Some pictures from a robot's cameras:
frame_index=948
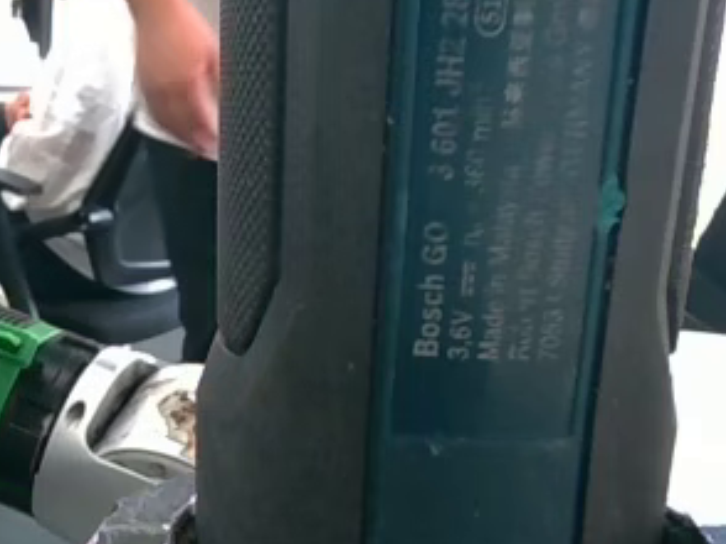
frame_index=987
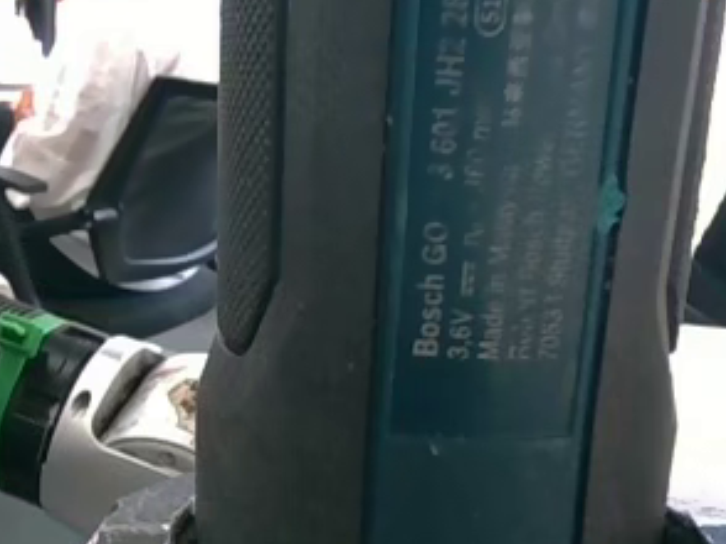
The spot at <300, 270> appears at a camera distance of 6 centimeters.
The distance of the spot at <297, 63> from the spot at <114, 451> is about 22 centimeters.
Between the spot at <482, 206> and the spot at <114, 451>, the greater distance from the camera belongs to the spot at <114, 451>.
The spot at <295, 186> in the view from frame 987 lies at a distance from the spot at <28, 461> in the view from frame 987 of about 23 centimeters.
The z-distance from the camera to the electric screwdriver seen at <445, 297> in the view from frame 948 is 6 centimeters.
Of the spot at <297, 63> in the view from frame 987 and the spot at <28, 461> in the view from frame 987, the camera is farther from the spot at <28, 461> in the view from frame 987.
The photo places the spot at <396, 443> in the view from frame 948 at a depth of 6 centimeters.
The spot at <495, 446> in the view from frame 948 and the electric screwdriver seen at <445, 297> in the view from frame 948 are 1 centimeter apart.
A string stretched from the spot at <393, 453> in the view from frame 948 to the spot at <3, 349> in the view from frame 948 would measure 23 centimeters.
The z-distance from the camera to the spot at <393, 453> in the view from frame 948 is 6 centimeters.
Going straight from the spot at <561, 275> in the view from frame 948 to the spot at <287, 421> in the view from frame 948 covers 2 centimeters.
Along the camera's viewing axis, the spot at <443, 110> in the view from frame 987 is 6 centimeters out.
